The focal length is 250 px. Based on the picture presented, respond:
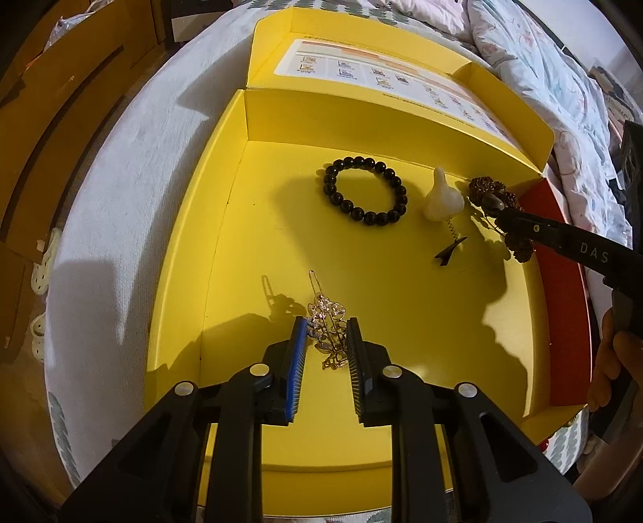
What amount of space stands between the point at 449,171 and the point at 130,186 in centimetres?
29.6

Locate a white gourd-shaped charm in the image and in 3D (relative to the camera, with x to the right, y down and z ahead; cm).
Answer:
[442, 197], at (8.9, -4.8, 16.6)

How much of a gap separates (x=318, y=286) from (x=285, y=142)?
13.0cm

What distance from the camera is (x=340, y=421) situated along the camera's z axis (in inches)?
5.05

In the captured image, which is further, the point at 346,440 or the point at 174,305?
the point at 346,440

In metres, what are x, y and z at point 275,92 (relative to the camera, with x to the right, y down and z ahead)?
(-0.036, -0.127, 0.153)

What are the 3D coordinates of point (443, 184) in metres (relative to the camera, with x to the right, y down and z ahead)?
(0.091, -0.059, 0.166)

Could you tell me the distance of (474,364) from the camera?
0.494 ft

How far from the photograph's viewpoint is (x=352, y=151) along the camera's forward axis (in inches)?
8.10

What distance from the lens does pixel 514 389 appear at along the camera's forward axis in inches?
5.79

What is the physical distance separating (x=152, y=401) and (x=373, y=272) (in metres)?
0.148

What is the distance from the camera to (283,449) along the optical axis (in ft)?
0.384

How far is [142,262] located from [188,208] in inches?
2.73

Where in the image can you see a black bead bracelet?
[365, 190]

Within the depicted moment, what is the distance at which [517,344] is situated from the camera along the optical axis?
0.162m

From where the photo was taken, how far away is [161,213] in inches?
5.84

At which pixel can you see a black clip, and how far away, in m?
(449, 250), 0.174 m

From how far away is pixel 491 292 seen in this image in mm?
174

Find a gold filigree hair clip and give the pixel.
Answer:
[328, 317]

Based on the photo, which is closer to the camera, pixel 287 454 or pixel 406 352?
pixel 287 454

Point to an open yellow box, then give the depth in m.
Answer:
(225,209), 0.167 m

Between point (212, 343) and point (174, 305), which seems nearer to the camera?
point (174, 305)
